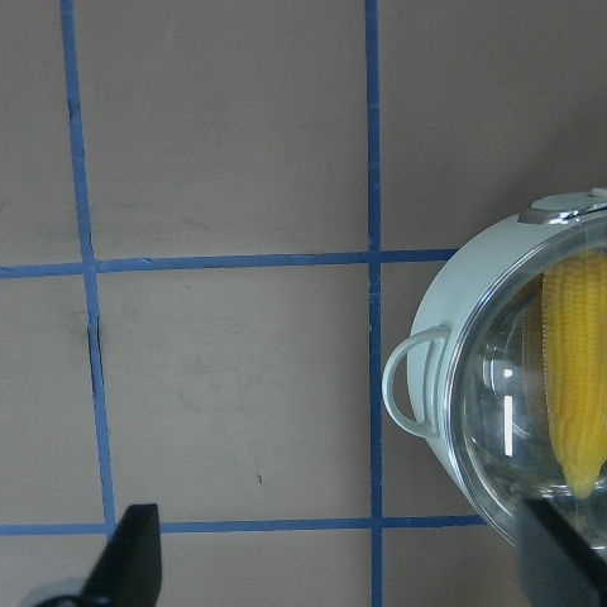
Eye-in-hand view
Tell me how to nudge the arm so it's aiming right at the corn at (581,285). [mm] right: 186, up: 46
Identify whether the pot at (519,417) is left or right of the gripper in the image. right
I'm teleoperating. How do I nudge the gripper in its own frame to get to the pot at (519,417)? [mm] right: 167, down: 61, forward: 290
